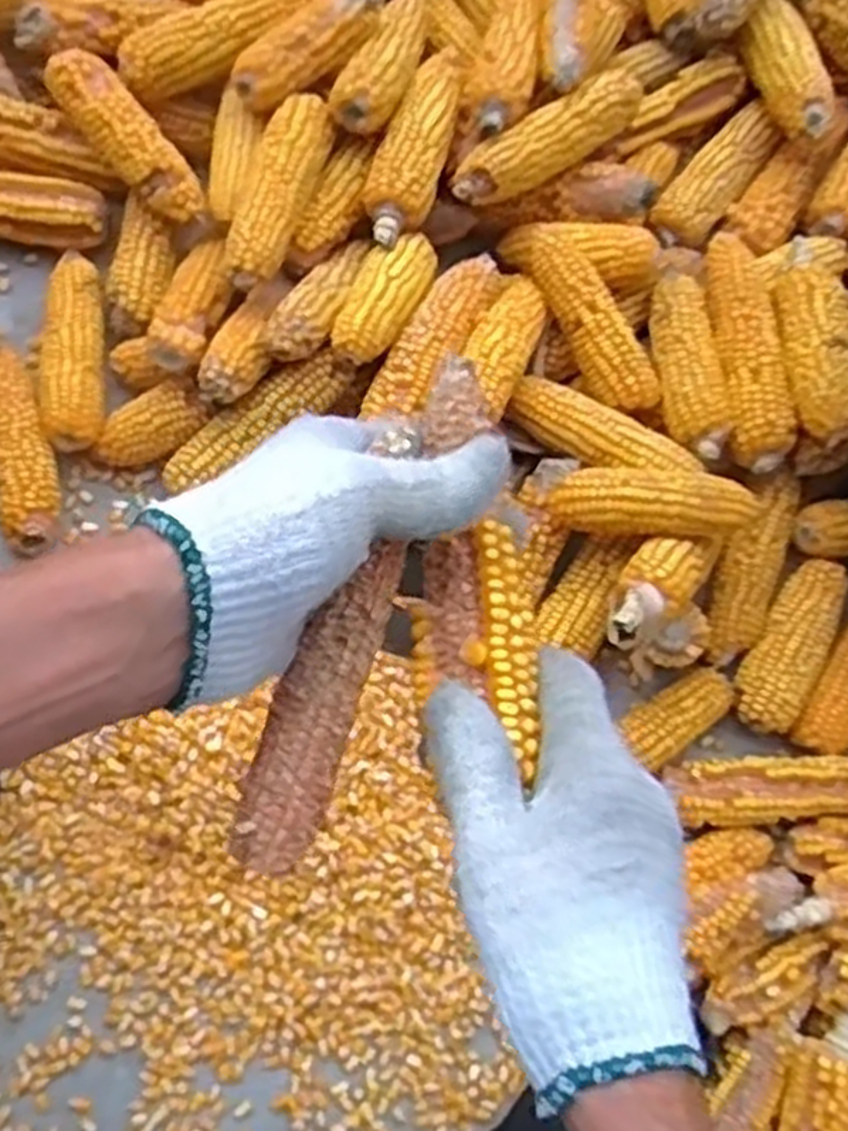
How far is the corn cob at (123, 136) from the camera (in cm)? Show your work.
Opposite edges: (58, 52), (202, 222)
Physical size ≈ 17.2 cm
Size in the image = sqrt((202 - 58)^2 + (222 - 52)^2) = 223 px
Focal length ≈ 1050 px
Depth = focal length * physical size / size in the image = 1050 * 17.2 / 223 = 81.0 cm
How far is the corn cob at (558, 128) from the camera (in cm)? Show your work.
Opposite edges: (454, 197), (641, 86)
Physical size ≈ 16.6 cm
Size in the image = sqrt((641 - 454)^2 + (197 - 86)^2) = 217 px
Depth = focal length * physical size / size in the image = 1050 * 16.6 / 217 = 80.3 cm
